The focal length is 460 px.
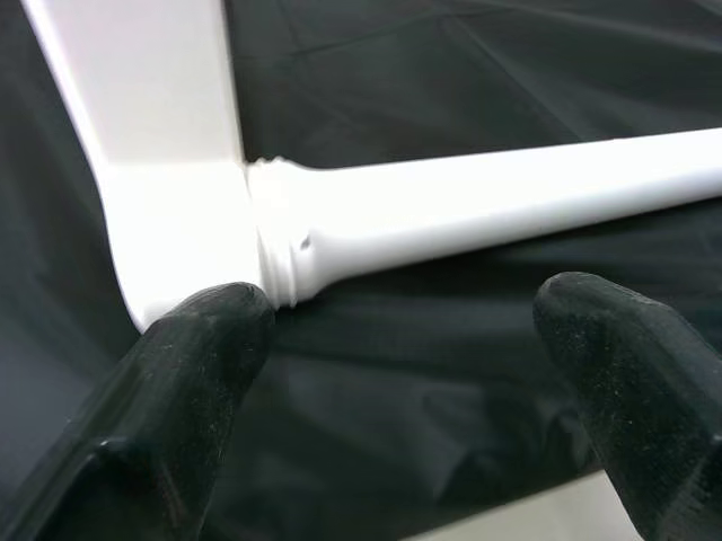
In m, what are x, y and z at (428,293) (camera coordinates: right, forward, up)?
(0.021, 0.152, -0.008)

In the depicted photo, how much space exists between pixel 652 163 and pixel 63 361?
216 millimetres

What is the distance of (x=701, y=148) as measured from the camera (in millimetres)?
196

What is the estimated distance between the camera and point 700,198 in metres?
0.20

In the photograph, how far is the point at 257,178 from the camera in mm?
120

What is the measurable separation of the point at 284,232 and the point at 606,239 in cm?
12.7

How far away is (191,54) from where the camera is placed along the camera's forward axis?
9.7cm

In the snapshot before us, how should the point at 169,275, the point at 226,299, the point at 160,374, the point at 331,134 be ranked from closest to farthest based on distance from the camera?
1. the point at 160,374
2. the point at 226,299
3. the point at 169,275
4. the point at 331,134

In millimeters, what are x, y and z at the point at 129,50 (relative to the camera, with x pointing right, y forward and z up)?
(-48, 93, 44)

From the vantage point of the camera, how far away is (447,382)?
0.457ft

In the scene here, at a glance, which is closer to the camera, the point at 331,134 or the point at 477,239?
the point at 477,239

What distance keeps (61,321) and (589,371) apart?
13.6 cm

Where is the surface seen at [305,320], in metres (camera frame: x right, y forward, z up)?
(-0.019, 0.143, -0.016)

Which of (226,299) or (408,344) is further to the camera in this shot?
(408,344)

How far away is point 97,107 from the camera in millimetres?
98

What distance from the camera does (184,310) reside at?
81 mm

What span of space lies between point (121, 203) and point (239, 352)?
0.05 m

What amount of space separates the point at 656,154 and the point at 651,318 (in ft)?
0.49

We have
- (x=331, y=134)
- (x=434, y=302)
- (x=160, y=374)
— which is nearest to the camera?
(x=160, y=374)

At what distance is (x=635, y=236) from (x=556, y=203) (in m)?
0.04

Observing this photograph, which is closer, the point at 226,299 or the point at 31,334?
the point at 226,299

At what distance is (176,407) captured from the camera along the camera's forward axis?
0.06 metres

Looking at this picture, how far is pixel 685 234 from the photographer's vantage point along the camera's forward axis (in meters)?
0.18
